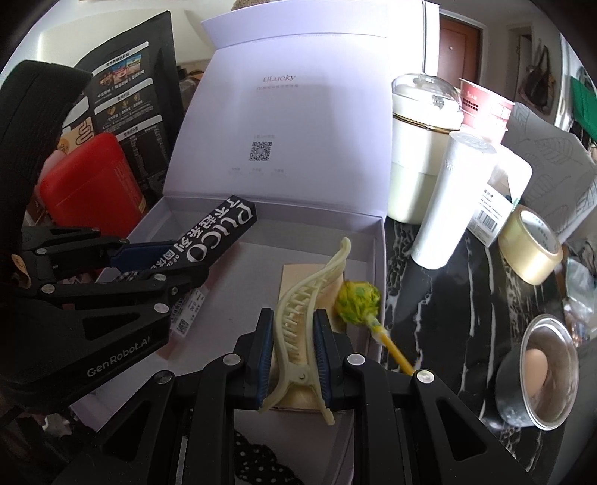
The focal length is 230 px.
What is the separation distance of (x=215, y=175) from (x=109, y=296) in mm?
154

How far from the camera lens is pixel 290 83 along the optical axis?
18.0 cm

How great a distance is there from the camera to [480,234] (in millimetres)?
214

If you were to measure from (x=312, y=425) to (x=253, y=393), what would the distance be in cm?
9.2

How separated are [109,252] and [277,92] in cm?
19.9

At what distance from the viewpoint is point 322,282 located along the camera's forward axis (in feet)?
0.407

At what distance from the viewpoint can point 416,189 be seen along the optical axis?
0.638ft

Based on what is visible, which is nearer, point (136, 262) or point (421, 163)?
point (136, 262)

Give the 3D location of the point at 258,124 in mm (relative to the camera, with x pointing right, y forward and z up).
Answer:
(-32, 186, 121)

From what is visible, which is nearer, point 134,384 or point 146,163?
point 134,384

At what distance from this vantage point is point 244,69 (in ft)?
0.634

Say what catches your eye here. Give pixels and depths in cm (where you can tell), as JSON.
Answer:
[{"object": "white gift box", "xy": [377, 269], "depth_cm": 15.2}, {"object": "dark marble table", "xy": [440, 299], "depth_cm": 17.8}, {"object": "yellow-green lollipop", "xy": [358, 299], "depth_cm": 12.1}, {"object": "small gold box", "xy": [299, 276]}, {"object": "egg", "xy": [541, 369]}]

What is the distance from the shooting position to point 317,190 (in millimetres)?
176

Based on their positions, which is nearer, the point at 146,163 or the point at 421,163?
the point at 421,163

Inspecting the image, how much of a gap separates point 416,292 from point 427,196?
3.73 inches

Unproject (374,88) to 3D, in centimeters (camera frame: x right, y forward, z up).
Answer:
(7.4, 16.1, 15.3)

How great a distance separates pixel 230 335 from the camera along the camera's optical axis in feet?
0.555

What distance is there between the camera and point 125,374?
14.3cm
